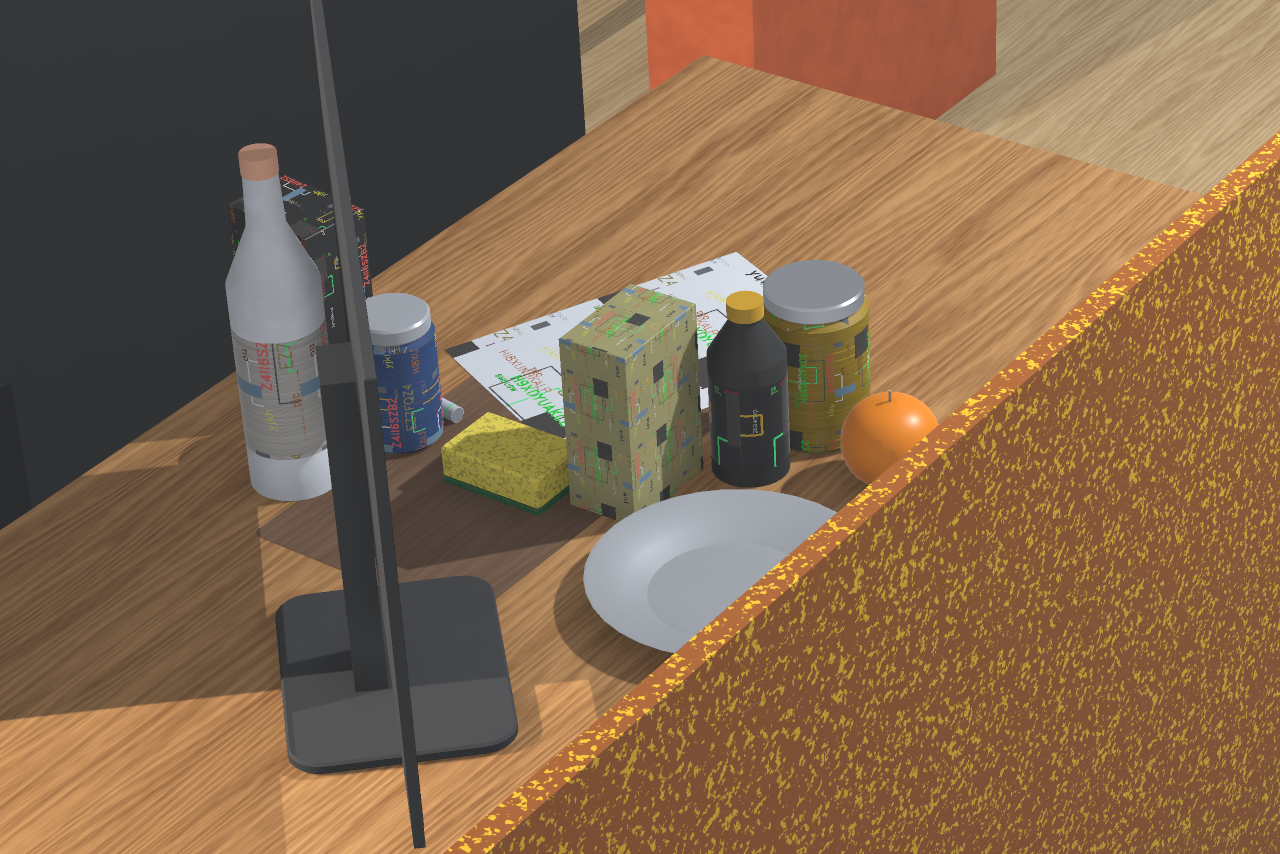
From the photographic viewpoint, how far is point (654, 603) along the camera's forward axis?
2.718m

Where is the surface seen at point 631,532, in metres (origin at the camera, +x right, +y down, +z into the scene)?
(-0.007, 0.083, 2.776)

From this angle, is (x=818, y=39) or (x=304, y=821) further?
(x=818, y=39)

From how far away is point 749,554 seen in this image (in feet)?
9.080

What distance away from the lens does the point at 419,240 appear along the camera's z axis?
137.66 inches

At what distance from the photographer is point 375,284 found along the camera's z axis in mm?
3161

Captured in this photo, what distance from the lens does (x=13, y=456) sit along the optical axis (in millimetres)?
3095

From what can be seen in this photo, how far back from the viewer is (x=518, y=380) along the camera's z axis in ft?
9.875

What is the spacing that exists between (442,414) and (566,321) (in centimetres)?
20.4

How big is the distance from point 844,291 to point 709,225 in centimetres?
40.4

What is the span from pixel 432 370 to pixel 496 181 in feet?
2.338

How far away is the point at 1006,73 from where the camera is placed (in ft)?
17.223

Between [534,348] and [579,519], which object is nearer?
[579,519]

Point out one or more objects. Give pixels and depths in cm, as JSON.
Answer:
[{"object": "box", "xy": [631, 402], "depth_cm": 275.5}, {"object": "bottle", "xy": [748, 397], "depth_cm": 280.8}]

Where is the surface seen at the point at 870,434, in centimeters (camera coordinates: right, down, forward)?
(18.3, 0.6, 279.9)

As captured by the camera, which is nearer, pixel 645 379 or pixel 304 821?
pixel 304 821

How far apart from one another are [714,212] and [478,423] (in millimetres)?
449

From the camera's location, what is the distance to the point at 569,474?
2829 millimetres
